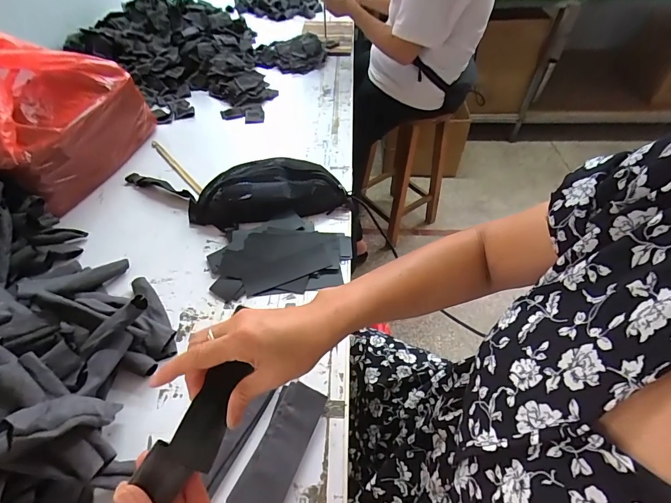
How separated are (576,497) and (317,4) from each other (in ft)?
5.613

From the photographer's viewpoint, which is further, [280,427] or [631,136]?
[631,136]

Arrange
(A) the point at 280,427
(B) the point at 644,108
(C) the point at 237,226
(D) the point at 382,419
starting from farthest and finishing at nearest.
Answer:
(B) the point at 644,108 → (C) the point at 237,226 → (D) the point at 382,419 → (A) the point at 280,427

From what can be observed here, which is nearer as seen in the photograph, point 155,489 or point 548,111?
point 155,489

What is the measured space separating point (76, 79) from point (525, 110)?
2.034m

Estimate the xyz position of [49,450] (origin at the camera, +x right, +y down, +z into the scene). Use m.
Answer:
(-0.297, 0.206, 0.380)

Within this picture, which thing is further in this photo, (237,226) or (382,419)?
(237,226)

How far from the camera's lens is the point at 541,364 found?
256mm

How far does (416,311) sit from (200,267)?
40.2cm

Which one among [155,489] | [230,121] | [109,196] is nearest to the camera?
[155,489]

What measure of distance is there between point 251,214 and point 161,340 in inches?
11.01

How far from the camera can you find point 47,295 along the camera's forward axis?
0.507 metres

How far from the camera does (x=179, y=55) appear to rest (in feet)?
3.495

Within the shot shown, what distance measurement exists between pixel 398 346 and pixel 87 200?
68.6 cm

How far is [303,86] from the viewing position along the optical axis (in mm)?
1103

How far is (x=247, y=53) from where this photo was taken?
1.125 meters

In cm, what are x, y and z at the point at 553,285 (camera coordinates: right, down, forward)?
(16.4, 2.6, 28.5)

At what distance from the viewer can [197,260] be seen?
0.654 m

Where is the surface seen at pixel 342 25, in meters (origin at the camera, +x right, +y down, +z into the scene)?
(0.022, -0.747, 1.214)

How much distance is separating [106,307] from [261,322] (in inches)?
14.03

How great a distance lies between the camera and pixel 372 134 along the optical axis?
1.357 metres

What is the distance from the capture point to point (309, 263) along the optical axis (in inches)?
24.85

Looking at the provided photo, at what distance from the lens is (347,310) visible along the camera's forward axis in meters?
0.345
